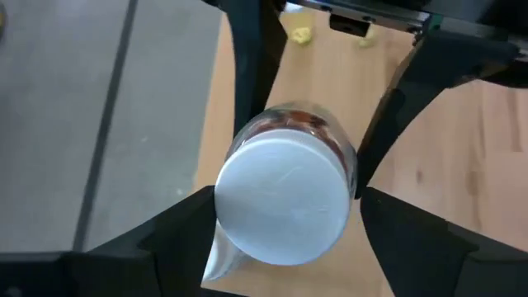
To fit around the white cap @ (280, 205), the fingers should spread 2 inches.
